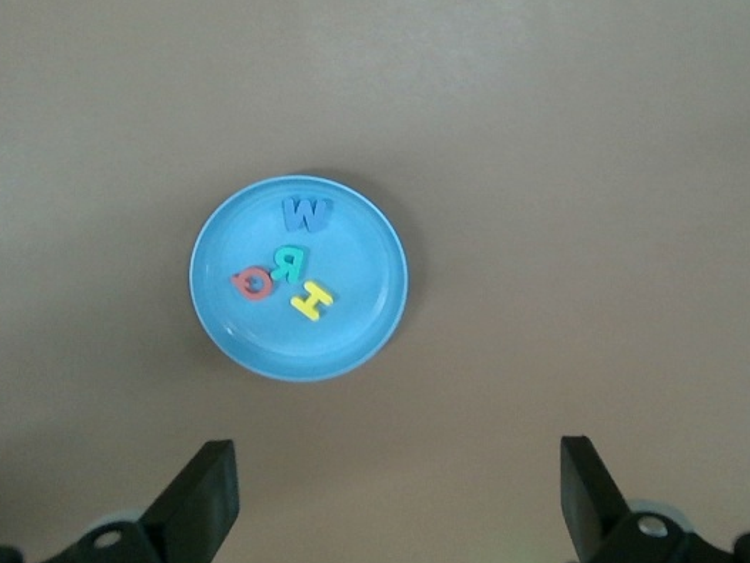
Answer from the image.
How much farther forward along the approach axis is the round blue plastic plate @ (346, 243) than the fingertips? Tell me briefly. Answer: Something like 367 millimeters.
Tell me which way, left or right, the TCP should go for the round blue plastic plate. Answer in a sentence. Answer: It's left for the round blue plastic plate.
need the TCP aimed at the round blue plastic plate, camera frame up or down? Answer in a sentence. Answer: Nudge it up.
